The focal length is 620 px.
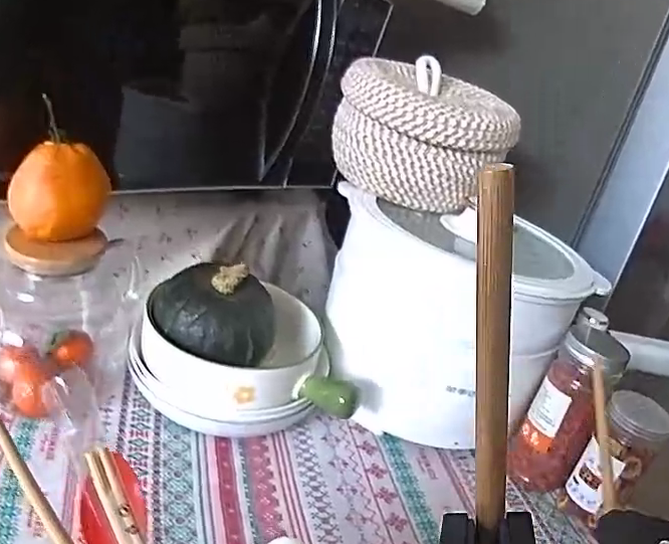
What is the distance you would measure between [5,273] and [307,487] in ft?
0.950

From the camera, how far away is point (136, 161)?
58.7cm

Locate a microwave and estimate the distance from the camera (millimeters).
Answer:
[156,58], 548 millimeters

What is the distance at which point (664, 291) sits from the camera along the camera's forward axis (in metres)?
0.941

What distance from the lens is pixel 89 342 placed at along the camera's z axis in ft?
1.687

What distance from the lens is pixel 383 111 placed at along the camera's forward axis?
504 millimetres

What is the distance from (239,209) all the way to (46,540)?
0.479 meters

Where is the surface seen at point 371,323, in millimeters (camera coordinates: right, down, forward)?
(30, 42, 509)

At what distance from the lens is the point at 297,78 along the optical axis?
67.2 cm

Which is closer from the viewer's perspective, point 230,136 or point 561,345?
point 561,345

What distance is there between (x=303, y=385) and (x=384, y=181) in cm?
19.1

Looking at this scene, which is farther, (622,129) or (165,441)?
(622,129)

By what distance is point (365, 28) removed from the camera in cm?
68.1

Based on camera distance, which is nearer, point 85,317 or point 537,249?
point 85,317

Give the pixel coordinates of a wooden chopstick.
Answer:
(493,339)

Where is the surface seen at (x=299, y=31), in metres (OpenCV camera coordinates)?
(-0.049, -0.261, 0.639)

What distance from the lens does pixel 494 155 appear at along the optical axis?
0.530 meters

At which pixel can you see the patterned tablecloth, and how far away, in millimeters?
(347,489), 465 millimeters

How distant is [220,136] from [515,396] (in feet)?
1.324

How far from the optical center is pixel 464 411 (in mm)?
504
